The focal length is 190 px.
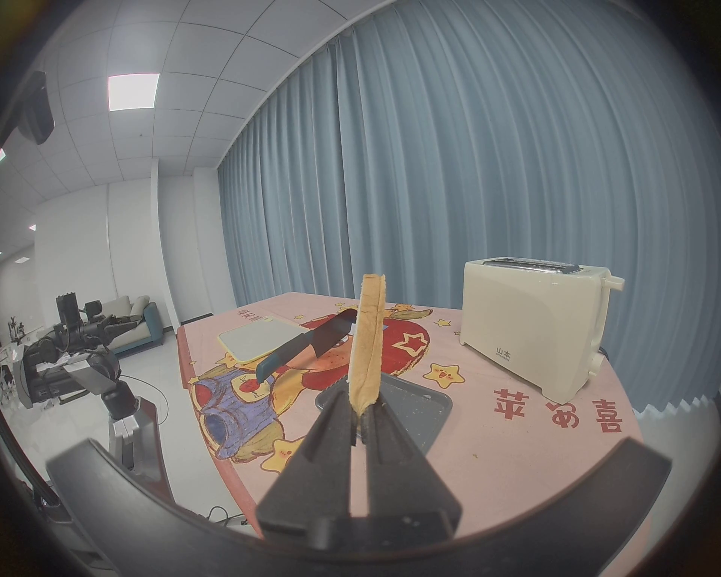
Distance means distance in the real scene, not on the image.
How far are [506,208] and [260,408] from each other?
1.127m

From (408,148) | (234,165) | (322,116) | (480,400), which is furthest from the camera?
(234,165)

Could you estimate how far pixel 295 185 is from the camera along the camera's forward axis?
1.547 m

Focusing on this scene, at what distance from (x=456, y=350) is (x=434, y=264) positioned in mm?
763

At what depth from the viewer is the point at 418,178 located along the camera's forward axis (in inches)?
37.35

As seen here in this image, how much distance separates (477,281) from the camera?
0.290 meters

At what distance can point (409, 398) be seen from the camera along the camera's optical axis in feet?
0.771

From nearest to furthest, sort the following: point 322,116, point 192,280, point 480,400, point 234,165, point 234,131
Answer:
point 480,400, point 322,116, point 234,131, point 234,165, point 192,280

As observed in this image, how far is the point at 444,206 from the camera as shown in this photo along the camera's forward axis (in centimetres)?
89.5

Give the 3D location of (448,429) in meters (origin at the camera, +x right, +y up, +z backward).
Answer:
(0.099, -0.160, -0.177)

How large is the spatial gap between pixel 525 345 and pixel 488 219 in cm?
80.6

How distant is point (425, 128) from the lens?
2.745 feet

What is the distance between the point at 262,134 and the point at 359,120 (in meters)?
1.485

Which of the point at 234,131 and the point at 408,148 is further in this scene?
the point at 234,131

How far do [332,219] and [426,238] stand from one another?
70.0 centimetres

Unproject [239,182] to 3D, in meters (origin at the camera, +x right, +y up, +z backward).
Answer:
(-1.704, 1.491, -2.276)

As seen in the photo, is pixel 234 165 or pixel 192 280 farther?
pixel 192 280

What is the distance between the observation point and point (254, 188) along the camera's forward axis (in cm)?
202.7

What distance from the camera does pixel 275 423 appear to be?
0.210m

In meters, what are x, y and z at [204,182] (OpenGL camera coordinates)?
(-2.877, 1.958, -2.725)

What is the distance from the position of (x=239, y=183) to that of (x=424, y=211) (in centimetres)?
267.6

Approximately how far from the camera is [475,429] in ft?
0.550
